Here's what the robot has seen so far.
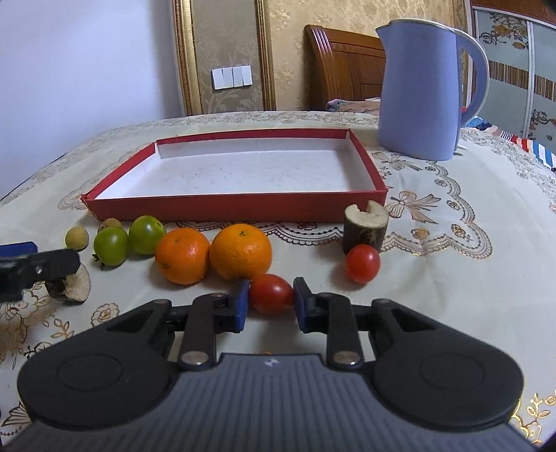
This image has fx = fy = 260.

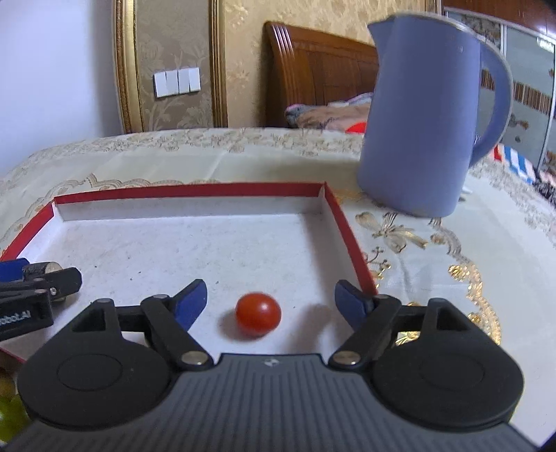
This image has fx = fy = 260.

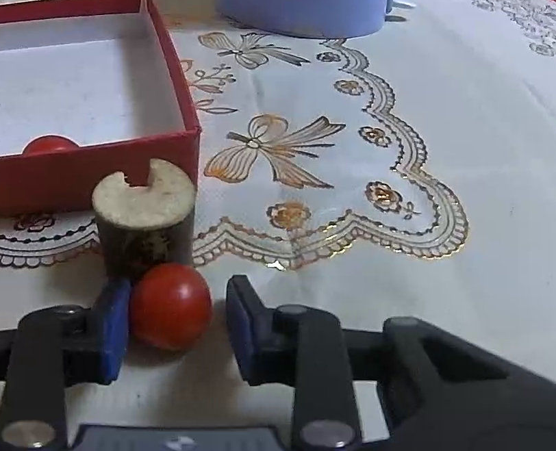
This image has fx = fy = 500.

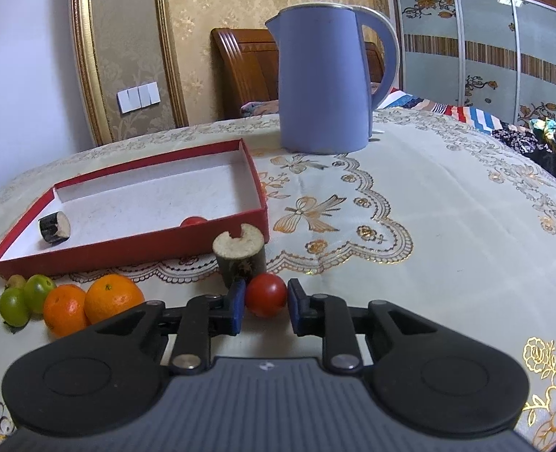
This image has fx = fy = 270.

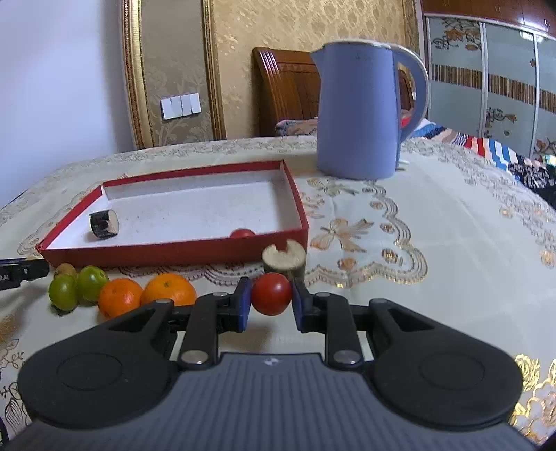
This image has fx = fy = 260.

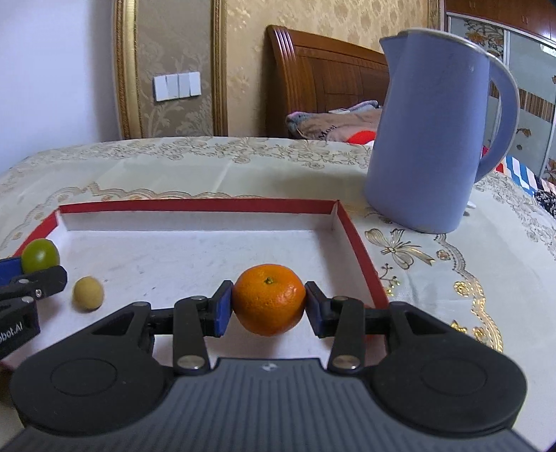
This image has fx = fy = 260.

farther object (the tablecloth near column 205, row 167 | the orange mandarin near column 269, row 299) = the tablecloth
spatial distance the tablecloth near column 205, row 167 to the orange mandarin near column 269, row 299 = 0.326 m
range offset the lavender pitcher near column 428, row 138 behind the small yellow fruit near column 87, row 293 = 0.082 m
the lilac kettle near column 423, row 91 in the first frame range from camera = 0.309 m
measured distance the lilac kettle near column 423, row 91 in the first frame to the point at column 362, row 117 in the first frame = 0.281 m
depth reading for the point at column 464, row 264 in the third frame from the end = 0.178 m
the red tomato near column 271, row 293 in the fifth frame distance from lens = 0.128 m
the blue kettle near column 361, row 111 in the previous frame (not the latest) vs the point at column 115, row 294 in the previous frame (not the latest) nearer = the point at column 115, row 294 in the previous frame (not the latest)
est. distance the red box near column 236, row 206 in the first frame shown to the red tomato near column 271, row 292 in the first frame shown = 0.103 m
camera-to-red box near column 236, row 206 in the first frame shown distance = 0.226 m
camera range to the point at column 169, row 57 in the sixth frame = 0.714 m
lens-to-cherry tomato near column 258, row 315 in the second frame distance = 0.127 m
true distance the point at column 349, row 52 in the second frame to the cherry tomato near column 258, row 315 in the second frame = 1.523 m
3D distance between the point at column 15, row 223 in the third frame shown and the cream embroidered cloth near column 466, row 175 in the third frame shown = 0.215 m
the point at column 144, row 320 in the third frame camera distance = 0.135 m
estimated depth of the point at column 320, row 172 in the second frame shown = 0.347 m
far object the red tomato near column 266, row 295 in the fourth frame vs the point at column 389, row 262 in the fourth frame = the point at column 389, row 262 in the fourth frame
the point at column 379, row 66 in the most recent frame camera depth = 1.402 m
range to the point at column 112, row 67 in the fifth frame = 0.789 m
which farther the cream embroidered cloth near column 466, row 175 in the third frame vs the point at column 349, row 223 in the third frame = the cream embroidered cloth near column 466, row 175 in the third frame
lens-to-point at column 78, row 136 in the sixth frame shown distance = 0.700 m
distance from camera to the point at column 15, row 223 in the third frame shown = 0.191 m
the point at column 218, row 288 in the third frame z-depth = 0.179 m
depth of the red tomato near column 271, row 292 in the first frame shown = 0.145 m
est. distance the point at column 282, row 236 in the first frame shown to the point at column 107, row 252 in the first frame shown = 0.153 m
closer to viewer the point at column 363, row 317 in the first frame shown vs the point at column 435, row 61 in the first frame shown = the point at column 363, row 317 in the first frame shown
